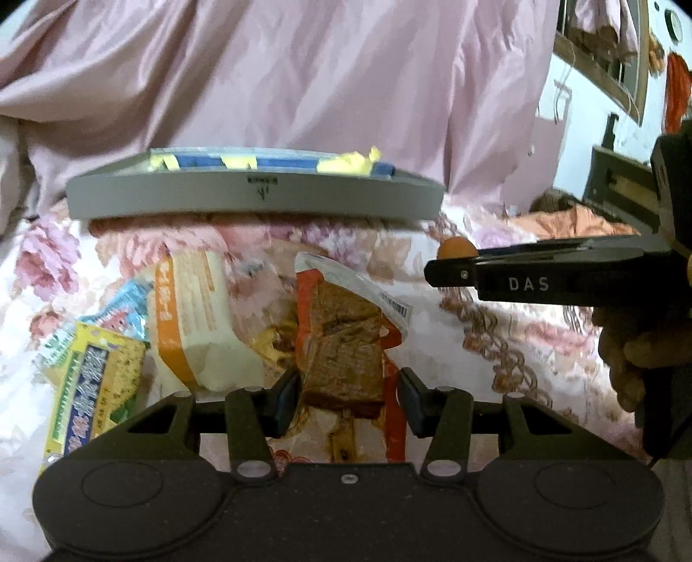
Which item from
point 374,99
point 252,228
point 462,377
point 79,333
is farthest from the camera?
point 374,99

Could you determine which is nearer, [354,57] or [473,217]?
[473,217]

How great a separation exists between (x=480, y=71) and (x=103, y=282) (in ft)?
2.51

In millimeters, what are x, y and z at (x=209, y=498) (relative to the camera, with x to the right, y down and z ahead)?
(-26, 37, 47)

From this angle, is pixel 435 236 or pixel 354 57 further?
pixel 354 57

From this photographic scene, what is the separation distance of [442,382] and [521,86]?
0.68m

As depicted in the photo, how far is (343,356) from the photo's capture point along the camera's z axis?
0.14 meters

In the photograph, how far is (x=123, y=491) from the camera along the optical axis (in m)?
0.04

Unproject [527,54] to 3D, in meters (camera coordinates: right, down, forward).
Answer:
(0.390, -0.530, 0.471)

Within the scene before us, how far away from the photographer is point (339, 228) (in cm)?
28.7

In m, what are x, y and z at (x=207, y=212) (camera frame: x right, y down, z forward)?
(-0.114, -0.068, 0.235)

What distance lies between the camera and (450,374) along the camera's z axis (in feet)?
0.79

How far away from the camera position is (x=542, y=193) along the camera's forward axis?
2.703ft

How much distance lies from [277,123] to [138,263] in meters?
0.38

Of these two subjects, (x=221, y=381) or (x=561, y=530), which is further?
(x=221, y=381)

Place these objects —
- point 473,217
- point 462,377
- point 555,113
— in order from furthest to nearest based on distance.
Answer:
1. point 555,113
2. point 473,217
3. point 462,377

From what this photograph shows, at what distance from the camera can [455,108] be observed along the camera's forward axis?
61.2 centimetres

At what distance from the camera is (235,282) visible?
0.27 m

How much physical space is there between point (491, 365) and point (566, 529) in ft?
0.77

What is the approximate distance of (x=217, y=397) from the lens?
7.05 inches

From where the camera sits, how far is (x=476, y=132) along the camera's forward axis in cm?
59.5

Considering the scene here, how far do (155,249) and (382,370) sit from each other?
0.23 metres

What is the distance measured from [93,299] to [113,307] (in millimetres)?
38
